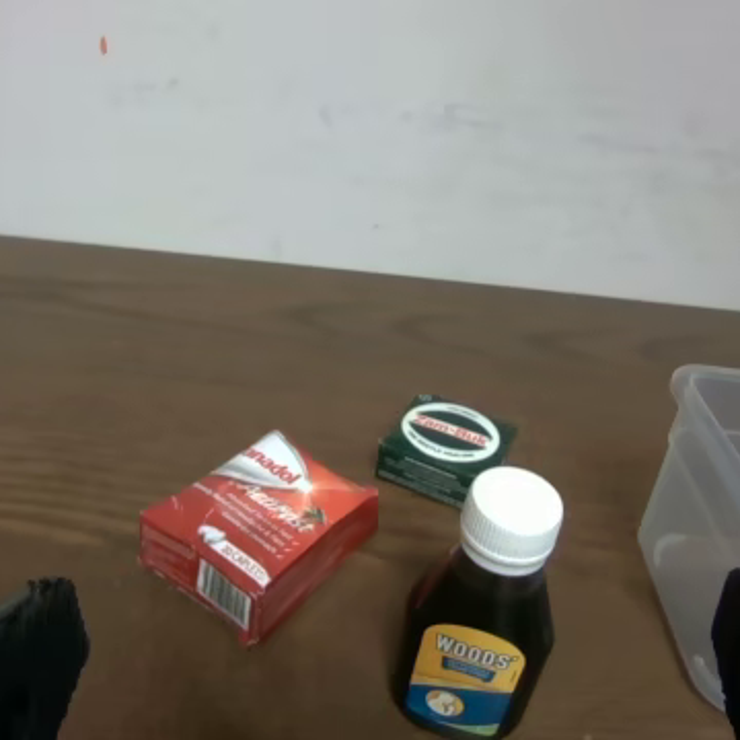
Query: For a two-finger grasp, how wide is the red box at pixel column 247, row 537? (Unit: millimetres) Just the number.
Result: 81
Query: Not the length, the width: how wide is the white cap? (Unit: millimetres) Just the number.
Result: 28
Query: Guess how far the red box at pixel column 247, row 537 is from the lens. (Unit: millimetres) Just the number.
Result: 281
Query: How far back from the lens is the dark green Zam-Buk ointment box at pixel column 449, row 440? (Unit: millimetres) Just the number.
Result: 372
